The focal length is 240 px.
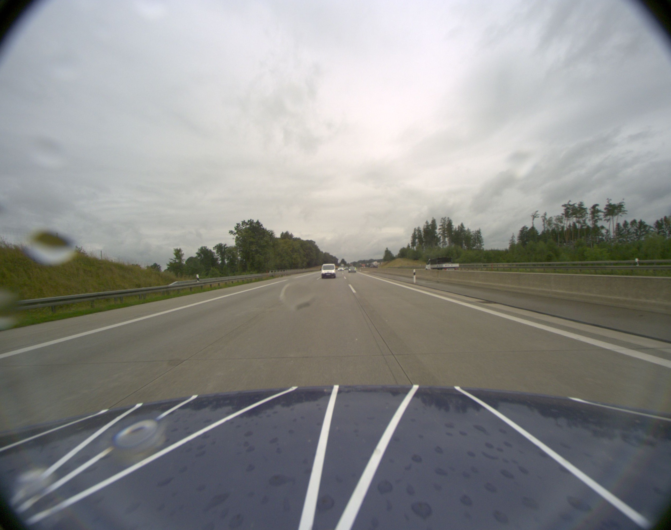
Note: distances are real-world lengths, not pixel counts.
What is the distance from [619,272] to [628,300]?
22.0 metres

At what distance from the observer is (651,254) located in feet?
228

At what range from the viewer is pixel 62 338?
246 inches

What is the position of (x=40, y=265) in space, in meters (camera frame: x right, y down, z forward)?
(-16.40, -0.11, 13.05)

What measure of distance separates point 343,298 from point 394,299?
255 cm

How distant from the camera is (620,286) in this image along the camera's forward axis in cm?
679

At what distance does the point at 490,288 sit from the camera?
1242 centimetres

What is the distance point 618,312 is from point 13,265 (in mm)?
24997

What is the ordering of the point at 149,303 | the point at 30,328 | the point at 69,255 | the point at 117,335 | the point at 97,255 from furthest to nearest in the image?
the point at 97,255, the point at 69,255, the point at 149,303, the point at 30,328, the point at 117,335

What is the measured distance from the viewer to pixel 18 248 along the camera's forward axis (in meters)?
13.4

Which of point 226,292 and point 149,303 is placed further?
point 226,292

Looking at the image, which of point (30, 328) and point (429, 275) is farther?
point (429, 275)

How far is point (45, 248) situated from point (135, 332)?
608 inches

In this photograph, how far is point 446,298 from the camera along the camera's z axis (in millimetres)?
10942

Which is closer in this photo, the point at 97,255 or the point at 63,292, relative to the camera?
the point at 63,292

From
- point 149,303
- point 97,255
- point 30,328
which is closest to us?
point 30,328

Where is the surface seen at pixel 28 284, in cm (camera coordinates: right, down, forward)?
(-1475, 82, 1126)

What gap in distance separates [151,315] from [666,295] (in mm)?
15641

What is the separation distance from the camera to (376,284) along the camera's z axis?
19.1m

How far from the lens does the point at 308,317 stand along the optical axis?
25.4ft

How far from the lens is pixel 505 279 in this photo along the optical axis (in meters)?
11.4

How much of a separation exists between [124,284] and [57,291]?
3.91m

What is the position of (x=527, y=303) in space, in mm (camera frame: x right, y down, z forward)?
(8035, 1490, 9906)
